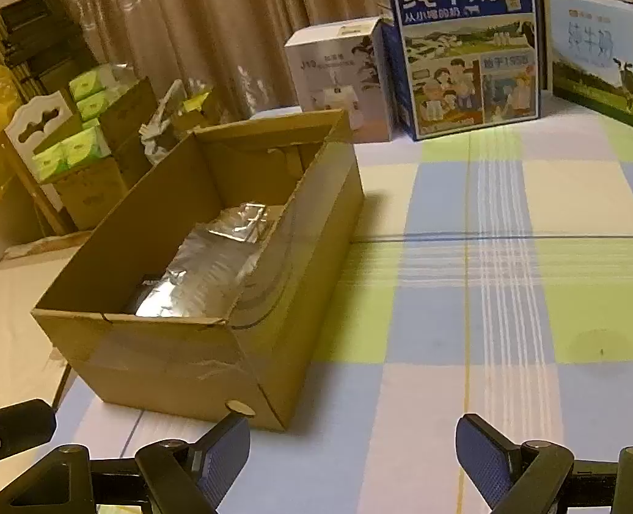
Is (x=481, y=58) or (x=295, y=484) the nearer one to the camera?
(x=295, y=484)

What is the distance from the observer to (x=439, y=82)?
0.626 meters

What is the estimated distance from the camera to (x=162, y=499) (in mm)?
67

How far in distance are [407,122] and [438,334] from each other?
16.11 inches

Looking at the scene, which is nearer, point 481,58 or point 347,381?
point 347,381

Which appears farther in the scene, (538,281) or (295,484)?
(538,281)

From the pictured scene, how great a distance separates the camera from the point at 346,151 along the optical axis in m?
0.503

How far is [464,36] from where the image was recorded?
1.909 feet

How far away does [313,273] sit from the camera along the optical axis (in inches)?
15.97

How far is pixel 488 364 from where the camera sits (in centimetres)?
35.1

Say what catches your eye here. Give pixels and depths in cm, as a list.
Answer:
- open cardboard box [183,373]: 32.4 cm
- silver foil bag [208,269]: 42.1 cm
- checked tablecloth [568,281]: 39.8 cm

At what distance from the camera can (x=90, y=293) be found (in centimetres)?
41.3

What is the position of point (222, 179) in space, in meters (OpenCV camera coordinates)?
(-0.131, -0.108, 0.621)

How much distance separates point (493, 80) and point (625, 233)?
323mm

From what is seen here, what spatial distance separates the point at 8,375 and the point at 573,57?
1.413 meters

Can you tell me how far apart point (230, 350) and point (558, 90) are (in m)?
0.758

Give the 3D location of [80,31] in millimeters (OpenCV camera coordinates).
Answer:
(-1112, -1085, 1754)

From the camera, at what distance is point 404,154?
2.166 feet
